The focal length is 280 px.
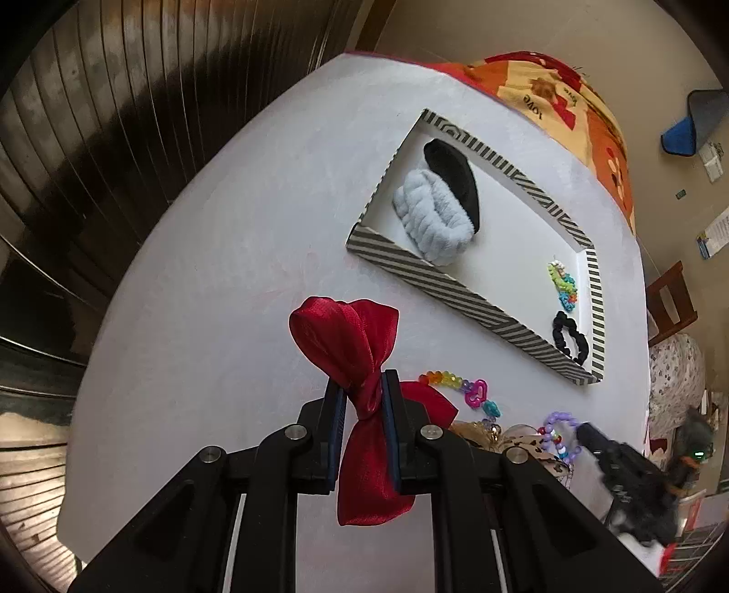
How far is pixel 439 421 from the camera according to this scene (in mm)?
133

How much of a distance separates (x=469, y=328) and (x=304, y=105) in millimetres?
300

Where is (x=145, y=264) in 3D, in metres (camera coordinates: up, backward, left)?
(0.031, -0.162, 0.165)

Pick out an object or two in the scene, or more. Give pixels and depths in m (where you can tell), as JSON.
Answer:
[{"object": "black scrunchie", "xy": [567, 335], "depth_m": 0.284}, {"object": "pale blue fluffy band", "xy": [428, 210]}, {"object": "black band", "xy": [454, 175]}, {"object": "spiky multicolour ring", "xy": [563, 285]}, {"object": "striped tray", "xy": [410, 269], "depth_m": 0.207}, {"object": "red satin bow", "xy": [351, 337], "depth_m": 0.105}]

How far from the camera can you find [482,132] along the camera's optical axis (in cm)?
32.6

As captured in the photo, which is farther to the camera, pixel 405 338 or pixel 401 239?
pixel 401 239

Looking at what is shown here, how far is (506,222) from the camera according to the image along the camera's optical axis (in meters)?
0.304

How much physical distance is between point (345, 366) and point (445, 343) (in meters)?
0.140

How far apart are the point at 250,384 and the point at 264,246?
100mm

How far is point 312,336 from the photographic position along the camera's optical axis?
0.321 feet

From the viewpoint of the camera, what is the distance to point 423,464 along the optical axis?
69 mm

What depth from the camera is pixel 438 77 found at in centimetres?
31.1

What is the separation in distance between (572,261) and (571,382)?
191 mm

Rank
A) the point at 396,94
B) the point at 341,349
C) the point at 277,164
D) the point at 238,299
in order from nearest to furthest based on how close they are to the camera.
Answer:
the point at 341,349 < the point at 238,299 < the point at 277,164 < the point at 396,94

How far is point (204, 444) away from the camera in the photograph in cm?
14.4

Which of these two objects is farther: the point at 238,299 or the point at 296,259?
the point at 296,259

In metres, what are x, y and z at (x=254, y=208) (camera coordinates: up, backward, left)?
(0.078, -0.205, 0.089)

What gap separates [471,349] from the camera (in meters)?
0.229
